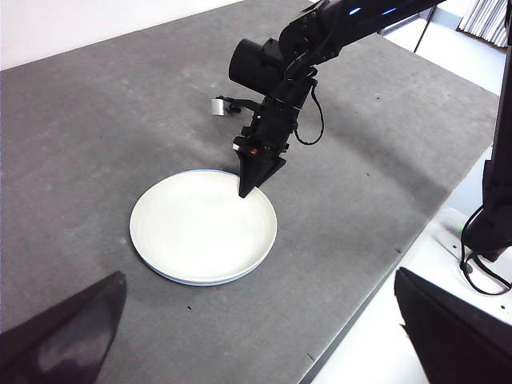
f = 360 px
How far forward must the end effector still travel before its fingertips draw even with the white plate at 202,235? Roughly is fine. Looks like 14 in.
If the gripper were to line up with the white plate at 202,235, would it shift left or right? I'd say left.
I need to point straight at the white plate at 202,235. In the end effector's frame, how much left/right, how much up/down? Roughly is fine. You'd move 3 in left and 7 in down.
